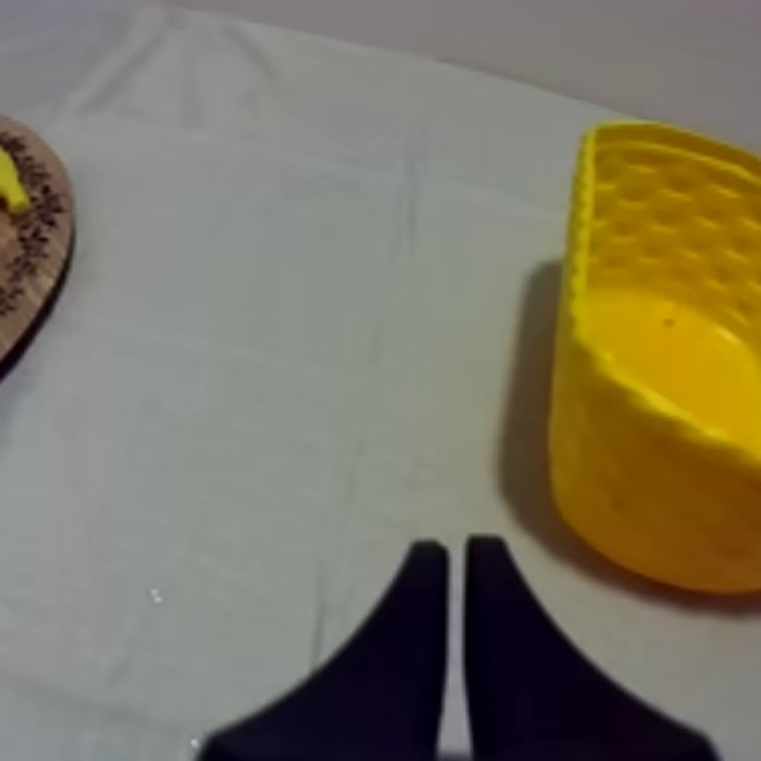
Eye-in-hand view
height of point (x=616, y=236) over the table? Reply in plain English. It's 3.6 cm up.
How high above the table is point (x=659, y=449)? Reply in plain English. It's 8.3 cm up.
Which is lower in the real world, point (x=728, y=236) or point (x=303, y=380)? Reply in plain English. It's point (x=303, y=380).
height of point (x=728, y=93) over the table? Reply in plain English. Its height is 4.8 cm.
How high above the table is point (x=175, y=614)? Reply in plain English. It's 0.0 cm up.
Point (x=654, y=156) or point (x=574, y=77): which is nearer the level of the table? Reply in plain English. Point (x=574, y=77) is lower.
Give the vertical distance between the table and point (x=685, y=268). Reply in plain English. Its height is 2.6 cm.
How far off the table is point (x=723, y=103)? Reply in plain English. It's 3.7 cm up.
